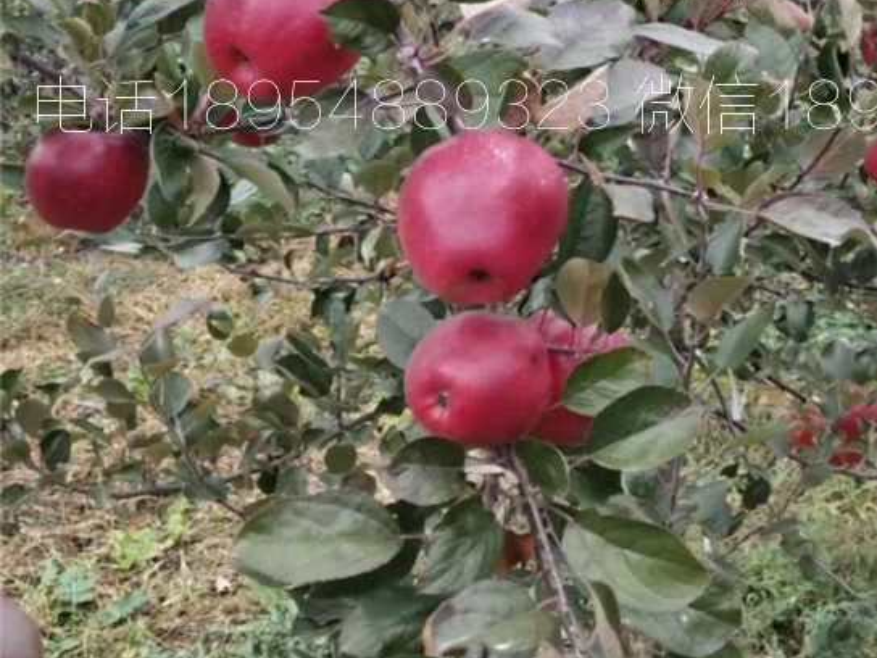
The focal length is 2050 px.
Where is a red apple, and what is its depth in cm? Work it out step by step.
Pixel: (481, 215)
Edge pixels: (429, 289), (532, 142)
Size in pixels = √((532 - 429)² + (289 - 142)²) = 179 px
Actual size ≈ 8.1 cm
Depth = focal length · actual size / size in pixels = 2050 · 8.1 / 179 = 92.8 cm
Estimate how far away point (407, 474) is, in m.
0.971
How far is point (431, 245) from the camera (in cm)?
92.3
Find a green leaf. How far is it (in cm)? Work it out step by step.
Pixel: (316, 539)
Edge pixels: (237, 547), (399, 531)
Size in pixels = √((399 - 237)² + (547 - 531)²) = 163 px
Actual size ≈ 7.4 cm
Depth = focal length · actual size / size in pixels = 2050 · 7.4 / 163 = 93.1 cm
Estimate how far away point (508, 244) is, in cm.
91.7
